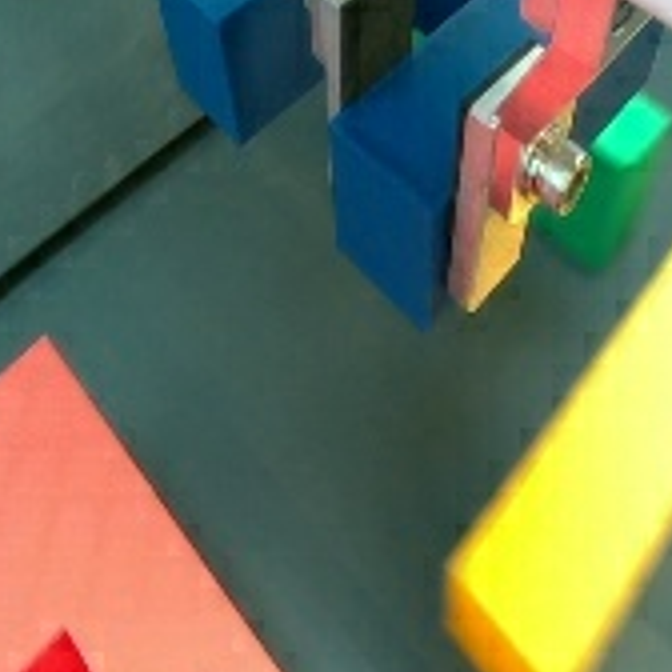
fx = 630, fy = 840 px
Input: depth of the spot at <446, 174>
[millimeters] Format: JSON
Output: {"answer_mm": 127}
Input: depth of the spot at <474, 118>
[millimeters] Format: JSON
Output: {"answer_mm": 108}
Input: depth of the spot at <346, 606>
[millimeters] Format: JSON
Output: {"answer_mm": 203}
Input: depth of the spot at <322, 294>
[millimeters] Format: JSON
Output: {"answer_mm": 263}
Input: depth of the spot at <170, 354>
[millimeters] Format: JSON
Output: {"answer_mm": 256}
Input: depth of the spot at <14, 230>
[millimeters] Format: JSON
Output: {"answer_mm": 273}
